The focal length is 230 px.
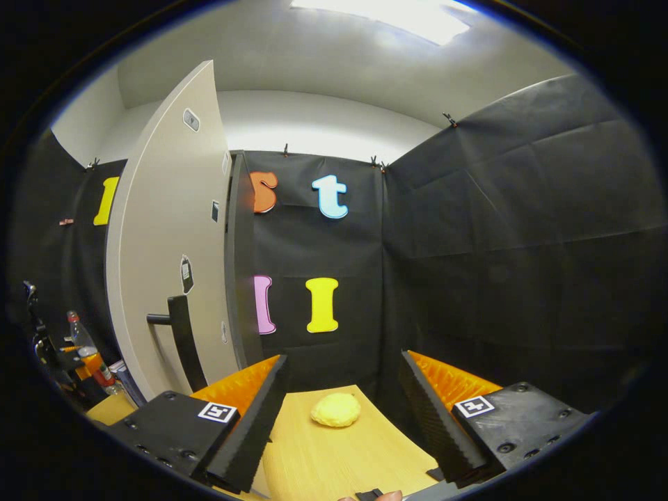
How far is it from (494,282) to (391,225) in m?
0.64

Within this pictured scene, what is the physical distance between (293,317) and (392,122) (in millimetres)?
1676

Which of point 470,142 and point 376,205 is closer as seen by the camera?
point 470,142

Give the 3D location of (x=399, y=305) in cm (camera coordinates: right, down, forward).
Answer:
(29.8, 28.7, 96.4)

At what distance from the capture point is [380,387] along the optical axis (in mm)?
988

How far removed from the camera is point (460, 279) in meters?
0.65

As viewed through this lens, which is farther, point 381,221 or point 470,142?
point 381,221

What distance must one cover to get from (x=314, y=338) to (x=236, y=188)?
0.83 m

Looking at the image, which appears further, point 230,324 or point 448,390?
point 230,324

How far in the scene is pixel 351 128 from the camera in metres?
1.29

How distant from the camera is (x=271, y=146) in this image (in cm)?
107.9

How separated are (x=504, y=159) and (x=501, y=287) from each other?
0.42m

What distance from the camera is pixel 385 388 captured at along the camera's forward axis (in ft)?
3.12

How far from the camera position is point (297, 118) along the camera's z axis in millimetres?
1178

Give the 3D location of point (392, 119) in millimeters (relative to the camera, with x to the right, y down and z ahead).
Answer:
(450, -1186, 1445)

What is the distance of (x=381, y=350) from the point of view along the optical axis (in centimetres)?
104.3

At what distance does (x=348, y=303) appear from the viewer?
104.9cm

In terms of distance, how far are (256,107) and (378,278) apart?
1.39 meters

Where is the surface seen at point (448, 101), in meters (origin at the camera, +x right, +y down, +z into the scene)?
(0.944, -1.436, 1.282)

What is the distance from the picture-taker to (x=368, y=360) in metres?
1.03

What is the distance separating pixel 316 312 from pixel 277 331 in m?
0.21

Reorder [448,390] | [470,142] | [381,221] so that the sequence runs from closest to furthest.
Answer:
1. [448,390]
2. [470,142]
3. [381,221]

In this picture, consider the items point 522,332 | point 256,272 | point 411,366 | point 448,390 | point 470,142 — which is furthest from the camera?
point 256,272
